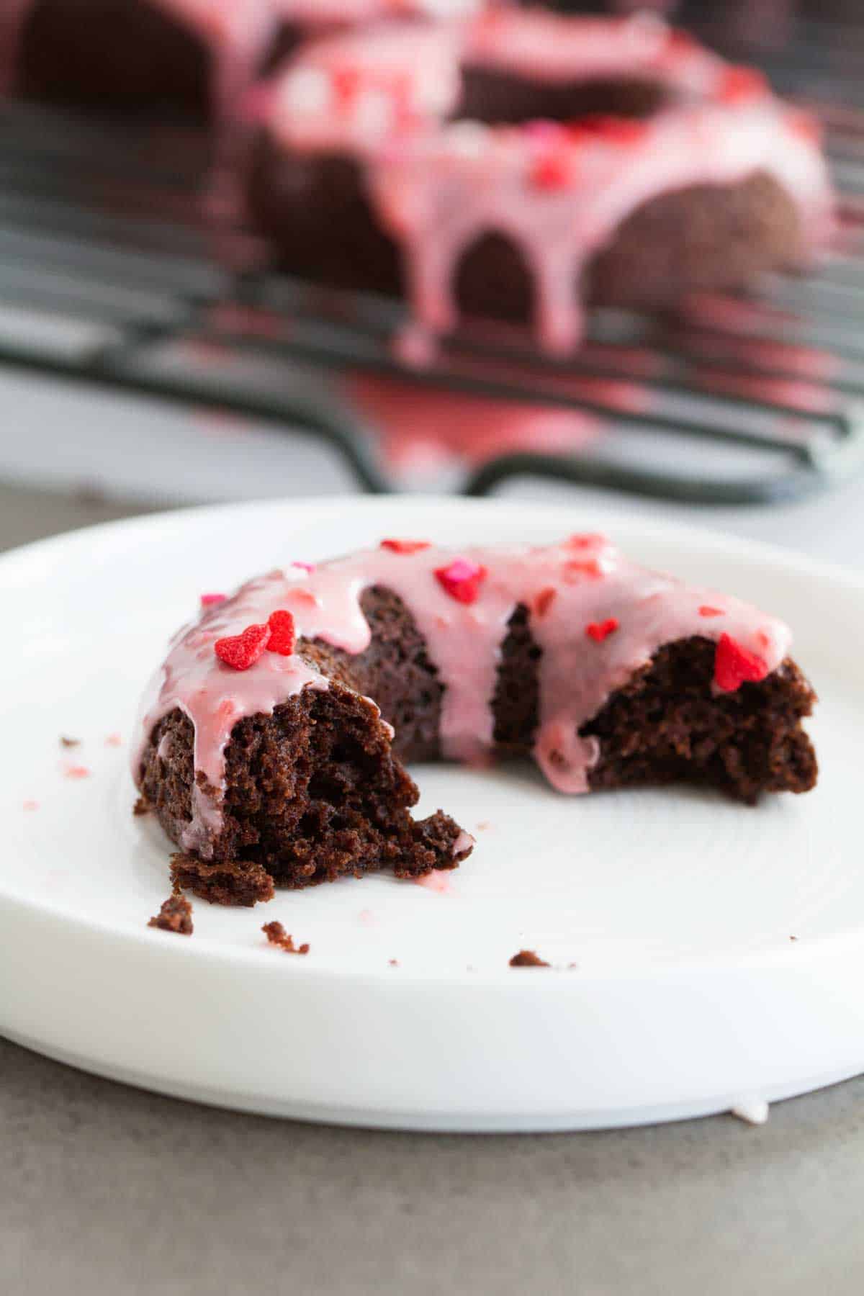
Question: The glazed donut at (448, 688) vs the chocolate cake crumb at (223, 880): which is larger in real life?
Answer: The glazed donut

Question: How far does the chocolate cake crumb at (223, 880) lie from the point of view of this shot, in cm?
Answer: 27.5 centimetres

